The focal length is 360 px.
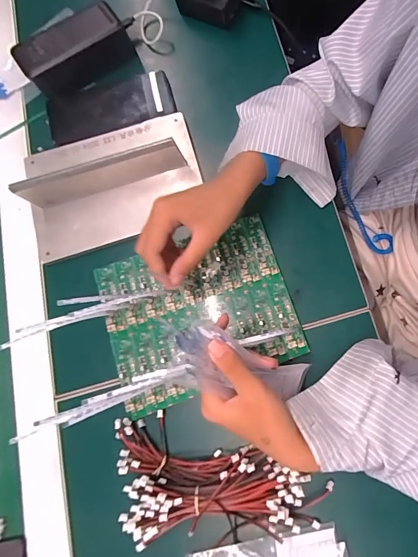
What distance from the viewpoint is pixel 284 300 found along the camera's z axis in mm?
391

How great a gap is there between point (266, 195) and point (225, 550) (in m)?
0.36

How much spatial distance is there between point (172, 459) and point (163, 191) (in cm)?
28.7

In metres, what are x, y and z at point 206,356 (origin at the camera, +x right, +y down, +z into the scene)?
(0.004, 0.061, 0.306)

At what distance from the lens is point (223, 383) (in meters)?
0.31

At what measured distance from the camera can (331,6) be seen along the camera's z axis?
0.51 metres

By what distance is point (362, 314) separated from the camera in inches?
14.63

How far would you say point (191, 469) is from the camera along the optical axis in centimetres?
38.2

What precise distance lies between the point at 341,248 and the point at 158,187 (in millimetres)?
230

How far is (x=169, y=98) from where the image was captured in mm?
450

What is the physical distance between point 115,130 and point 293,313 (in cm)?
31.1

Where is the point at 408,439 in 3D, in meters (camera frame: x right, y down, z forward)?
(0.176, 0.138, 0.292)

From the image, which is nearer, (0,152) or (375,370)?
(375,370)

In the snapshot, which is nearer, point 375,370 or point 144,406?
point 375,370

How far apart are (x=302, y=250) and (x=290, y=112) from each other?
0.15 metres

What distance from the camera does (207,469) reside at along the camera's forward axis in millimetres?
377

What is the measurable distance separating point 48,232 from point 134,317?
0.14m

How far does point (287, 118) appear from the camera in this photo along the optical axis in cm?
34.8

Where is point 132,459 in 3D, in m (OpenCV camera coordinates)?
(-0.063, 0.170, 0.391)

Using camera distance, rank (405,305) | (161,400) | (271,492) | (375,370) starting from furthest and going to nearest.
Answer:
(405,305)
(161,400)
(271,492)
(375,370)

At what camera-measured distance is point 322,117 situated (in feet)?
1.18

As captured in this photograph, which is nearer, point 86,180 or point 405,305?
point 86,180

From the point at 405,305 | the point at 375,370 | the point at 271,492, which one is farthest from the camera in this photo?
the point at 405,305
